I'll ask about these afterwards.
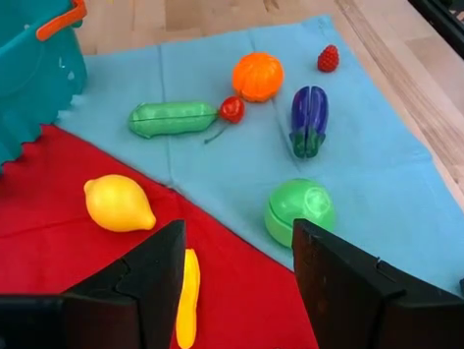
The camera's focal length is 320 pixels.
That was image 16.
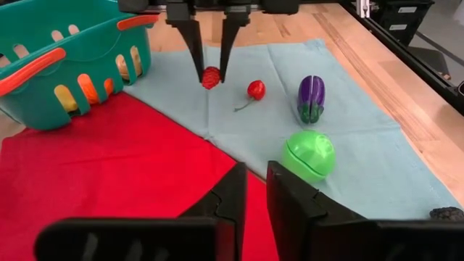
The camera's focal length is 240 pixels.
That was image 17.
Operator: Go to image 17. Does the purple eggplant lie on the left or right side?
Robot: right
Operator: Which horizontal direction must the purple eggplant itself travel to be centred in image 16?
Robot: left
